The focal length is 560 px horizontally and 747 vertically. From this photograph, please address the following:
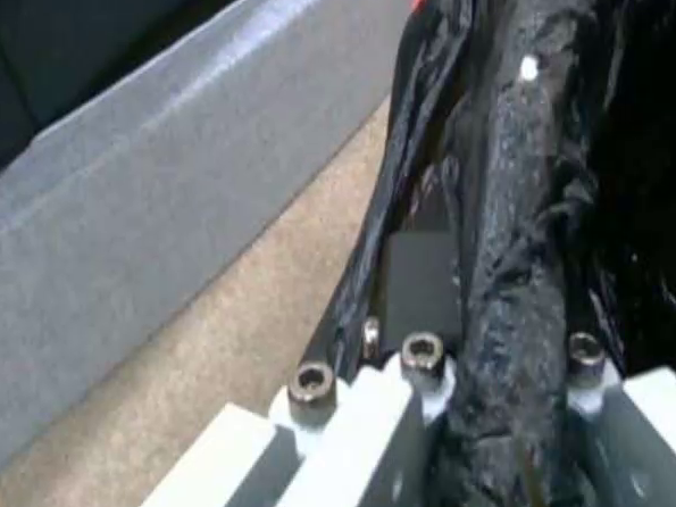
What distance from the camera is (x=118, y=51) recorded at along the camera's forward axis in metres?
0.452

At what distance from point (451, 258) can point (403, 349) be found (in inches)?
0.88

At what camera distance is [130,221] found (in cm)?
48.2

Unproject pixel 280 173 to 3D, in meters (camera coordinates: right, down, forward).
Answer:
(-0.058, -0.064, 0.595)

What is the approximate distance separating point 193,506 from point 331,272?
20.34 inches

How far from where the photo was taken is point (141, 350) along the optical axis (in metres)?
0.559

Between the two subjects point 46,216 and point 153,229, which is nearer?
point 46,216

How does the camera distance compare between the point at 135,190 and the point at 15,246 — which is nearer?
the point at 15,246

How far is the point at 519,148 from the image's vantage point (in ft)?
0.343

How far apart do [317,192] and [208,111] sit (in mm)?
181

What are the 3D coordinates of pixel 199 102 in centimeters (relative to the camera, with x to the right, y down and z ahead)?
(-11.4, -9.5, 47.9)

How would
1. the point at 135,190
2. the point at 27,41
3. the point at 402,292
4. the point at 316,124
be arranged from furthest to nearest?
the point at 316,124 → the point at 135,190 → the point at 27,41 → the point at 402,292

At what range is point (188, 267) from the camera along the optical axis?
1.823 ft

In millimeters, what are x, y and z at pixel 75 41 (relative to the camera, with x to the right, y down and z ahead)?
(-187, -115, 422)

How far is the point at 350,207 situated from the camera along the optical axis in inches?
24.79

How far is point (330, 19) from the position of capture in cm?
55.2

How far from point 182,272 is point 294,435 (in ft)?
1.585

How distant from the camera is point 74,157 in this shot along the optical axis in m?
0.434

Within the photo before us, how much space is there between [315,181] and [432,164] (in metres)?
0.512

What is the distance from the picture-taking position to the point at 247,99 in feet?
1.687

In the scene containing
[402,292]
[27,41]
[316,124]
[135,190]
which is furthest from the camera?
[316,124]

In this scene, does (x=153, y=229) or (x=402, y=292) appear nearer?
(x=402, y=292)

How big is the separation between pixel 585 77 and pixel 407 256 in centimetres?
4.8
